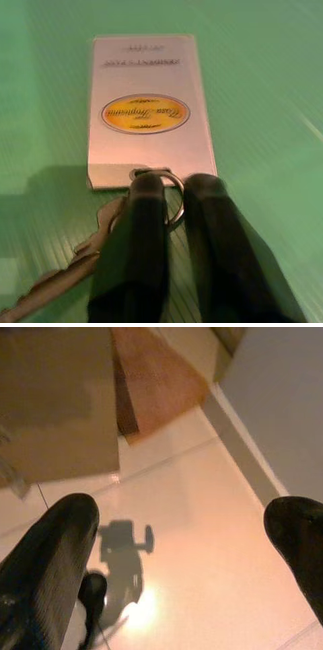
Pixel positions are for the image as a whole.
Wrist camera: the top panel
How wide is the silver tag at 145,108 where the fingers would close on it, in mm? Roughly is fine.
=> 49mm
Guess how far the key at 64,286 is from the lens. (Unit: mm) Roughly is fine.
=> 87mm
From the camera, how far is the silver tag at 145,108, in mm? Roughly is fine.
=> 114mm
